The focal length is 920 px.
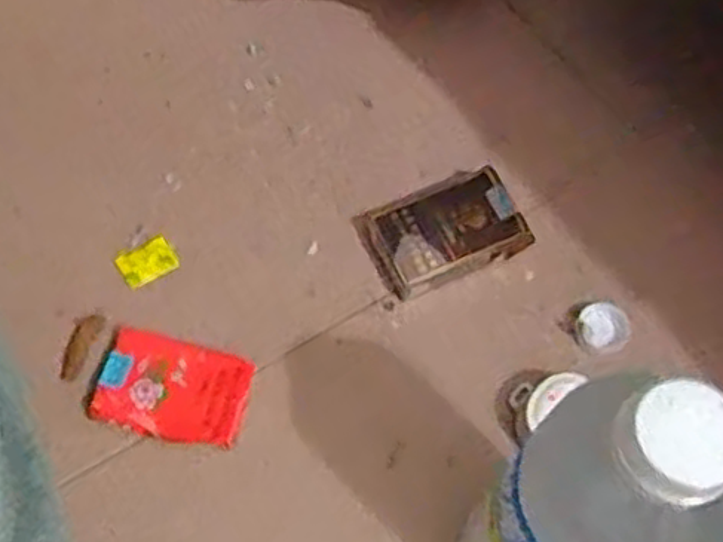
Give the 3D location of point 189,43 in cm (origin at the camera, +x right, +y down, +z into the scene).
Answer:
(-12.7, -16.8, 67.6)

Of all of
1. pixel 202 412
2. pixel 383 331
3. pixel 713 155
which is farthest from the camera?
pixel 713 155

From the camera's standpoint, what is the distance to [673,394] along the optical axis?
306mm

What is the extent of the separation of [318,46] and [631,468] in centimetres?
45.5

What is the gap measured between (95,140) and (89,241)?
84mm

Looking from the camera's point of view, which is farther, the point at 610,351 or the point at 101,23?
the point at 101,23

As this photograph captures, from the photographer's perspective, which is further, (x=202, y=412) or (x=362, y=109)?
(x=362, y=109)

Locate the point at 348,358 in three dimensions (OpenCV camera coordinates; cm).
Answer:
(-0.8, 5.4, 56.7)

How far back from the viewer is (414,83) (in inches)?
26.51

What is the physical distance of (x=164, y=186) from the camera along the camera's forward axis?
615mm

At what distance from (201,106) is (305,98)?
0.074m

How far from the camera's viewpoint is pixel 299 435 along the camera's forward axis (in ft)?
1.799

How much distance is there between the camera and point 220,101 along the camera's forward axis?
0.655 m

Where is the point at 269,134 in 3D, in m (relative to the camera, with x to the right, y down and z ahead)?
(-0.065, -0.096, 0.648)

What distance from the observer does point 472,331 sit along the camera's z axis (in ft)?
1.914

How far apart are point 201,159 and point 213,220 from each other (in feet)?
0.166

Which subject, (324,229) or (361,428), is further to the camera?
(324,229)

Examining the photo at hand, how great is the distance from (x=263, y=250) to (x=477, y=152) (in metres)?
0.167

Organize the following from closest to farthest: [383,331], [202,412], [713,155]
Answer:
[202,412] → [383,331] → [713,155]

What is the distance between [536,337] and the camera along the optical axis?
583 millimetres

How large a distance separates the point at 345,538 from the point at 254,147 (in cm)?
27.4

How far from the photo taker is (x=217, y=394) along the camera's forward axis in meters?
0.530

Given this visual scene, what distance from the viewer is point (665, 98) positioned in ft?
2.144
